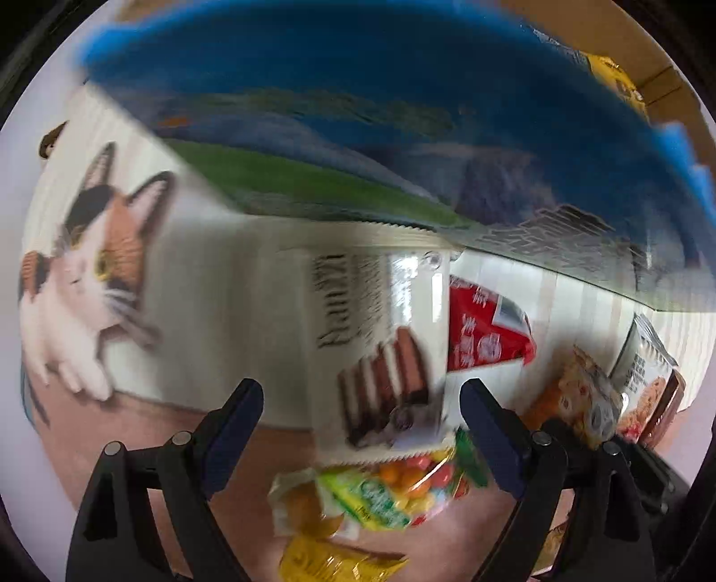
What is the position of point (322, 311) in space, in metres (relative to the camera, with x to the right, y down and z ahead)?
(-0.014, 0.003, 0.104)

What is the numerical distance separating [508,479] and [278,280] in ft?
0.373

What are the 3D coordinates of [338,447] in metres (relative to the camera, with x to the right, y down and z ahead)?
(-0.010, 0.066, 0.113)

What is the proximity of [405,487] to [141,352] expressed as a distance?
15.9 centimetres

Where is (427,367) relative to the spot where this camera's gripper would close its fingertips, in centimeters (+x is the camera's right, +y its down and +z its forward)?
(2.8, -0.8, -2.1)

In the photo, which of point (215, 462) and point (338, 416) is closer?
point (215, 462)

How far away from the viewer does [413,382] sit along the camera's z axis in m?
0.110

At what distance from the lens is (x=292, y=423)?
0.119 m

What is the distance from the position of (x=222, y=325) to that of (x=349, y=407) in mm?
66

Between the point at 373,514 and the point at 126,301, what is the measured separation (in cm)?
18.0

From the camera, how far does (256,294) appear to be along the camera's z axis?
112 mm

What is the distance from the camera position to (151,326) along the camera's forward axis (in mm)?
108

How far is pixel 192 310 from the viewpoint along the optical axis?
0.361ft

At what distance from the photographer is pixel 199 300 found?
0.361 feet

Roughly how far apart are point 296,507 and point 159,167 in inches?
8.02

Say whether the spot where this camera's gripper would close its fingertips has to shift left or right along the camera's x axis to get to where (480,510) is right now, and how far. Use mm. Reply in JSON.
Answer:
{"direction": "right", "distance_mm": 86}

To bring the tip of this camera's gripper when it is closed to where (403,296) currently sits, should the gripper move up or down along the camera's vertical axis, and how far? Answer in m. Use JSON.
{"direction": "up", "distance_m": 0.037}

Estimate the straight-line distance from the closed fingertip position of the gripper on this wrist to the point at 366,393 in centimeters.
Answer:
2.2

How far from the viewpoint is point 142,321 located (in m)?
0.107

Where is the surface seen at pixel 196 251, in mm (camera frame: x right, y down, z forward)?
(-75, -23, 108)

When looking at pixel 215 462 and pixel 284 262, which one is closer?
pixel 215 462

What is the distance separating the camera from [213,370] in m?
0.112

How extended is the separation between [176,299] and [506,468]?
5.86 inches

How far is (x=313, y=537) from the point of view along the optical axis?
0.125m
